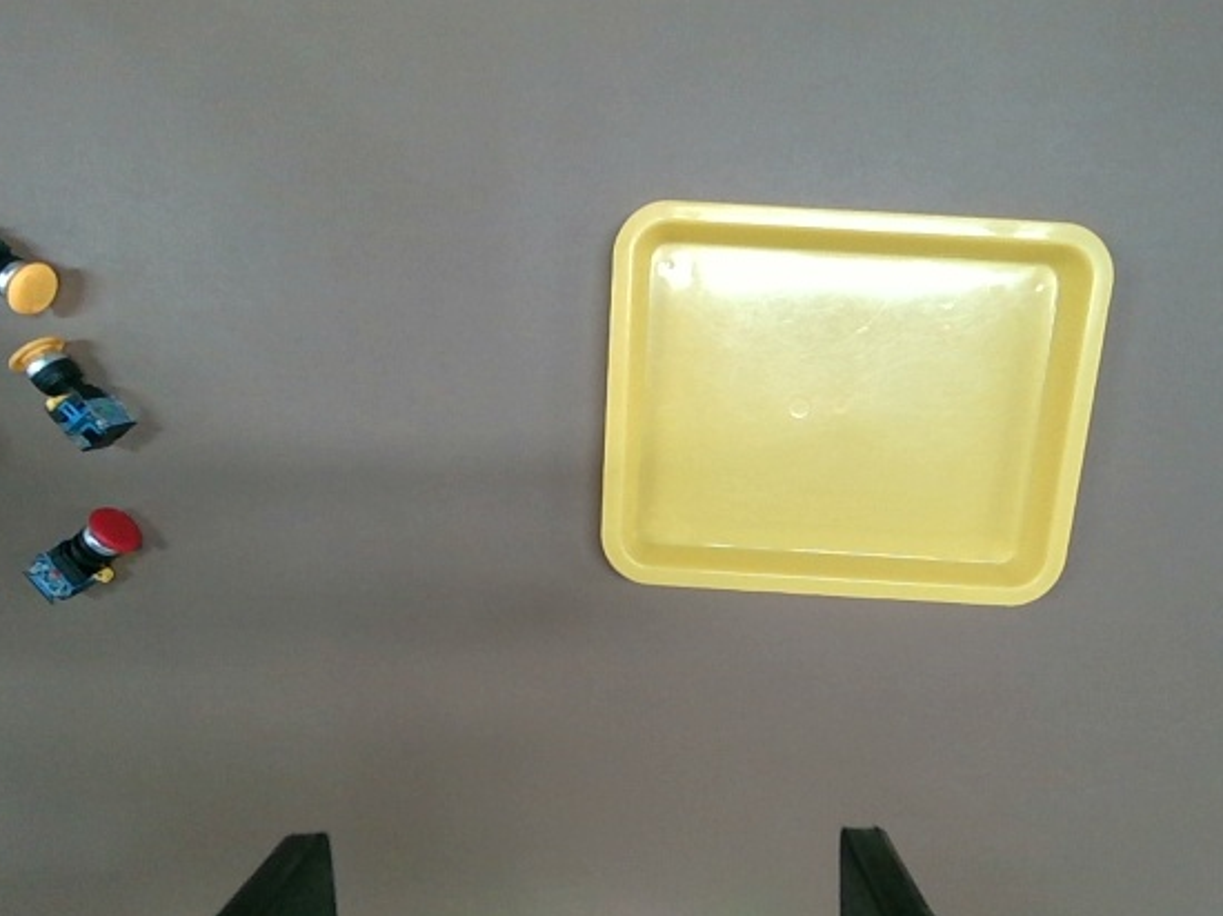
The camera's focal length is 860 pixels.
In reality, the yellow tray seen at (850, 394) is 334mm wide.
Seen from the camera, the yellow tray seen at (850, 394) lies at a depth of 612mm.
